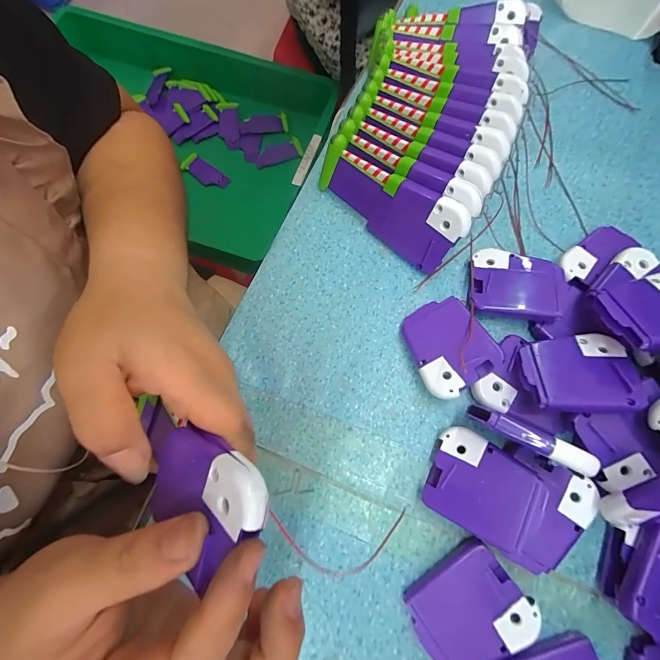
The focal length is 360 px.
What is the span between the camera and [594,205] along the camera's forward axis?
0.289 meters

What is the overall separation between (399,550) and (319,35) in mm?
668

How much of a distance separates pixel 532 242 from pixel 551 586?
0.229 meters

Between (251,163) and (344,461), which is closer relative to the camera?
(344,461)

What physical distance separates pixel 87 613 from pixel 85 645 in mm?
11

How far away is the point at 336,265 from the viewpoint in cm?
27.7

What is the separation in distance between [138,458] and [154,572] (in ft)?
0.151

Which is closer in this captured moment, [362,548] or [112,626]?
[112,626]

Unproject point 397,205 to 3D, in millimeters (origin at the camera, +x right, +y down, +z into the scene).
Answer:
(47, -87, 255)

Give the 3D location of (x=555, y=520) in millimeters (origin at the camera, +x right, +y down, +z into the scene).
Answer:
(129, 109, 208)

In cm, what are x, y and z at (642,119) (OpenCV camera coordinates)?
(26.8, -18.1, 31.2)

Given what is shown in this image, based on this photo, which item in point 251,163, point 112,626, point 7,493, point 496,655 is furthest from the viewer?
point 251,163

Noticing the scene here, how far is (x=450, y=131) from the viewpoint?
10.11 inches

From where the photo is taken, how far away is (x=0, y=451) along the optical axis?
8.38 inches

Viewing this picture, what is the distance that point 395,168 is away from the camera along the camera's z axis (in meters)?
0.256

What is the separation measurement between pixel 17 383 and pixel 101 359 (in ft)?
0.369

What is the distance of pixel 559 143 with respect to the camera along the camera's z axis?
30.2 cm

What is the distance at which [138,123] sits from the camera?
0.902ft

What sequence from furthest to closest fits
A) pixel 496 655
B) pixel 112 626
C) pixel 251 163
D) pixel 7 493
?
pixel 251 163, pixel 7 493, pixel 496 655, pixel 112 626

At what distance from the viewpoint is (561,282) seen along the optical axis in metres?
0.256

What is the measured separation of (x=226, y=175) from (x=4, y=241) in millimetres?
532

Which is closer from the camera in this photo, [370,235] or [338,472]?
[338,472]

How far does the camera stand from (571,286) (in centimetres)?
25.6
